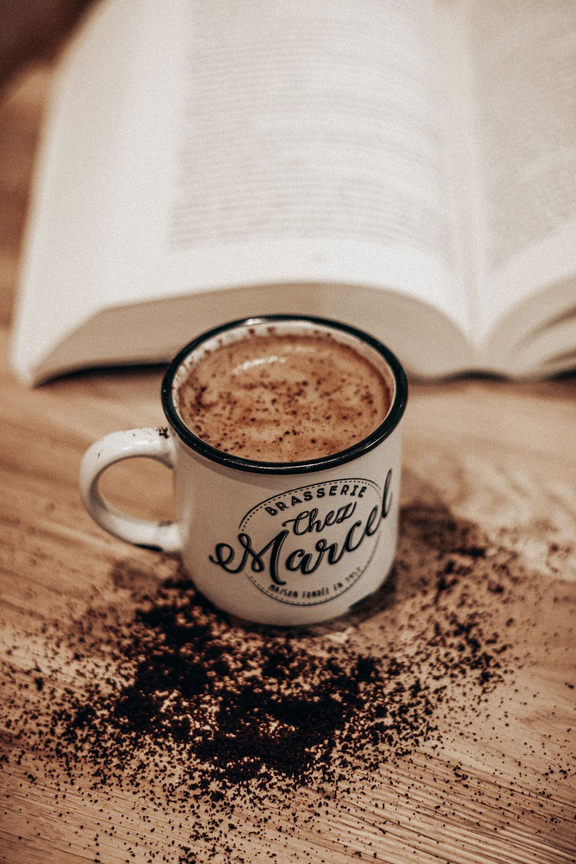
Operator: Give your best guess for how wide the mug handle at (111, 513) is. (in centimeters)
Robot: About 3.0 cm.
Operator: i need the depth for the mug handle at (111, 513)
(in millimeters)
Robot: Roughly 341 mm.
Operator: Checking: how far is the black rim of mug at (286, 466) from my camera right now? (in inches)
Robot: The camera is 11.8 in from the black rim of mug at (286, 466).
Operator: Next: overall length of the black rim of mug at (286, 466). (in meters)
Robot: close to 0.072 m
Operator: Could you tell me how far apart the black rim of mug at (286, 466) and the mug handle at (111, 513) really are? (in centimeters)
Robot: It's about 7.2 cm.
